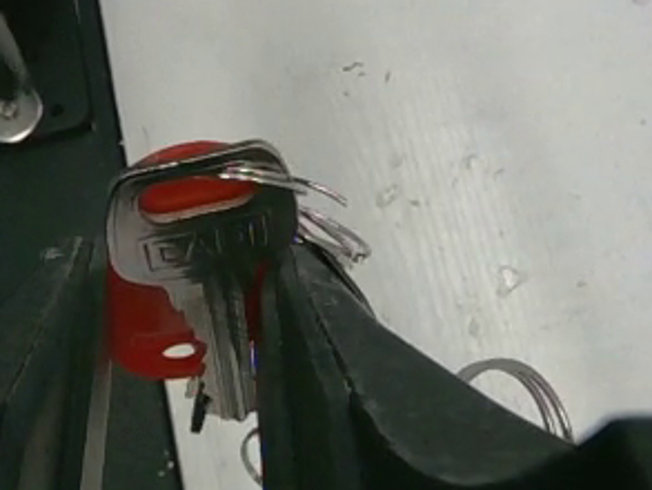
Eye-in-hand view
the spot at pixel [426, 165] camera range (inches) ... 16.7
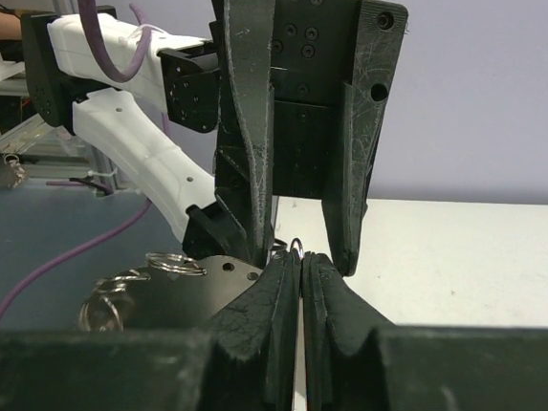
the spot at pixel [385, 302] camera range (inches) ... 20.2
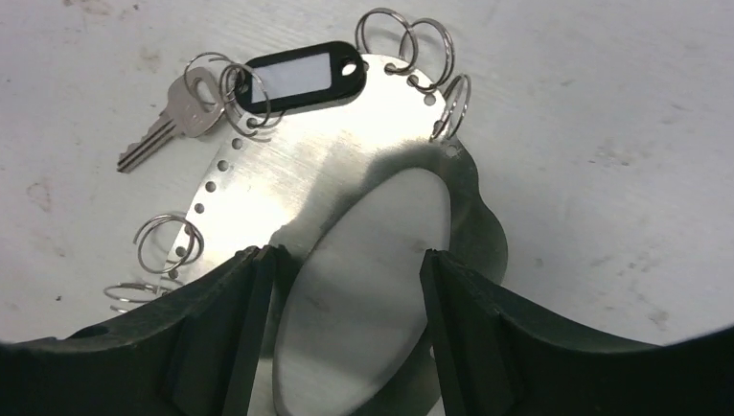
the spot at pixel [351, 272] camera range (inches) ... 6.3
